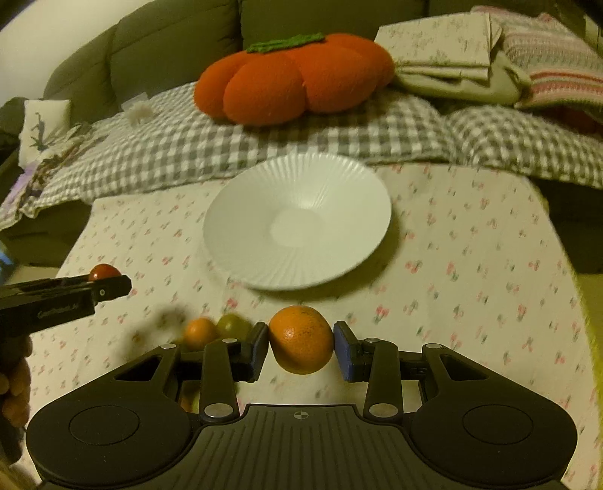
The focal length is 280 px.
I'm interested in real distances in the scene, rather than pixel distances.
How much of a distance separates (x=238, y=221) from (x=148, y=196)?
0.806ft

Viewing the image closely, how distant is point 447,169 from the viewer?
34.3 cm

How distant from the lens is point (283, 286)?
0.814 ft

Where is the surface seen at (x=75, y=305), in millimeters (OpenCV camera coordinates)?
(-135, 26, 125)

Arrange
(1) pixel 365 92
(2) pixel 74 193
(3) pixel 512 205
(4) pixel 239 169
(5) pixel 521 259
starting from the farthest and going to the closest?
1. (2) pixel 74 193
2. (4) pixel 239 169
3. (1) pixel 365 92
4. (3) pixel 512 205
5. (5) pixel 521 259

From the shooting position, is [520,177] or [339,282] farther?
[520,177]

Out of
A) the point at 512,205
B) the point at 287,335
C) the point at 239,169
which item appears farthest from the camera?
the point at 239,169

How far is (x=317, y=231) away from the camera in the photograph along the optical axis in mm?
330

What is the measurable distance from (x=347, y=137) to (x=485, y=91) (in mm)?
313

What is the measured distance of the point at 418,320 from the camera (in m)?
0.244

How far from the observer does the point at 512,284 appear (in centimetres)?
24.2

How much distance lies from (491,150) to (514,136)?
0.076 meters

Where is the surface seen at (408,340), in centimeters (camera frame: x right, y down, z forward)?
(9.6, 7.2, 23.4)

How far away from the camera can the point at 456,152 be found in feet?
1.167

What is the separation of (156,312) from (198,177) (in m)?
0.241

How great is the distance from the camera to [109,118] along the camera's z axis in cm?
83.8

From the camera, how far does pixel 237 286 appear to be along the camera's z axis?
0.995ft

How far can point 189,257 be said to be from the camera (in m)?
0.340

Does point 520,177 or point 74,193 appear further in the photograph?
point 74,193

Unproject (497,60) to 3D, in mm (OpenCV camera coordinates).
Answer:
(385, -395, 346)

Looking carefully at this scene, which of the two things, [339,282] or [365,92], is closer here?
[339,282]

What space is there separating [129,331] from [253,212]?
219 millimetres

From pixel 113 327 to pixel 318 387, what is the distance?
0.881 feet
